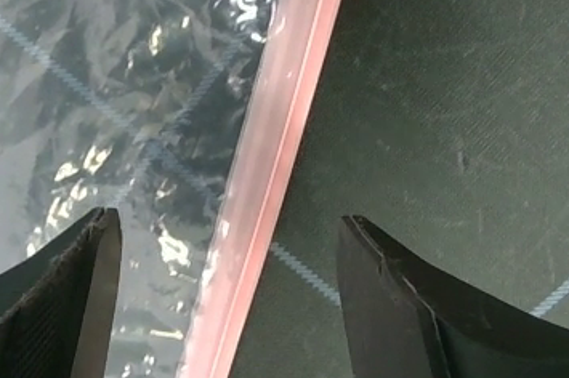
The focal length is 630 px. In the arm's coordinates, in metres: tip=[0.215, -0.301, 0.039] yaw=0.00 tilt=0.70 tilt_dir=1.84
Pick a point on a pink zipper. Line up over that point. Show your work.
Pink zipper: at (281, 114)
Spot straight below the gripper: (250, 195)
Offset right in the picture ≈ 0.009 m
Offset up in the picture ≈ 0.023 m
Picture right, in the arm's axes = (cos(yaw), sin(yaw)) = (cos(0.00), sin(0.00)) = (1.000, 0.000)
Picture up, in the arm's axes = (-sin(yaw), cos(yaw)) = (0.000, 1.000)
Move = offset right * picture right + offset up * picture up = 0.009 * (1.000, 0.000) + 0.023 * (0.000, 1.000) = (0.009, 0.023) m
New position = tip + move = (0.215, -0.301) + (0.009, 0.023) = (0.224, -0.278) m
Distance to move = sqrt(0.009^2 + 0.023^2) = 0.025 m
Lined up before moving (within 0.02 m)? 0.025 >= 0.02, so no
